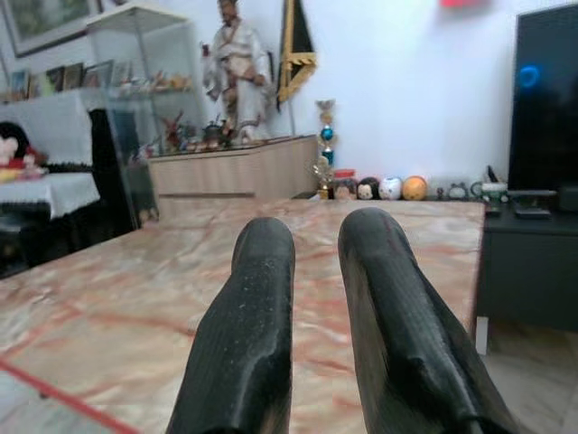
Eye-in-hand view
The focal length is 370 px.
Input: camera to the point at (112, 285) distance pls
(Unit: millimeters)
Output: The point at (112, 285) has a depth from the camera of 691 mm.
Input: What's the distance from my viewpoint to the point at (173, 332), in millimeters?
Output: Measured from the camera, the point at (173, 332) is 500 mm away.
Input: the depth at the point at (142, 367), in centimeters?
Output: The camera is separated from the point at (142, 367) by 43.3 cm.
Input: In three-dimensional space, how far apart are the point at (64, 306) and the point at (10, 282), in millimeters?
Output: The distance of the point at (64, 306) from the point at (10, 282) is about 267 mm.
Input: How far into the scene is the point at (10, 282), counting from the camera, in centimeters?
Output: In camera coordinates, the point at (10, 282) has a depth of 77.7 cm.
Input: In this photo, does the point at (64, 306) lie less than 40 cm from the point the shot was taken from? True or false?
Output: false
